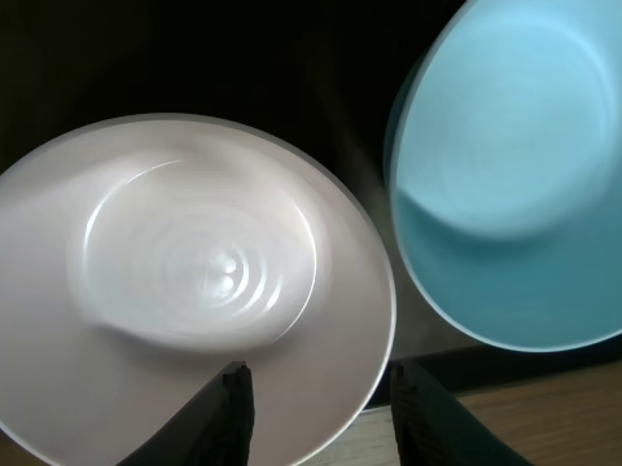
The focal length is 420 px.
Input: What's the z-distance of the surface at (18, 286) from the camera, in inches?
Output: 5.0 inches
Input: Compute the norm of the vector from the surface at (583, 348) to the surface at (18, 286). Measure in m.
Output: 0.234 meters
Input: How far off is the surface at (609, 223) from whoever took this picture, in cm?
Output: 15.3 centimeters
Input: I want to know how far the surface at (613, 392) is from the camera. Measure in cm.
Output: 20.9 centimeters
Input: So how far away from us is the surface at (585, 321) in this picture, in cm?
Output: 13.3 centimeters
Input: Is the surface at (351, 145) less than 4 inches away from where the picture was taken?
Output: no
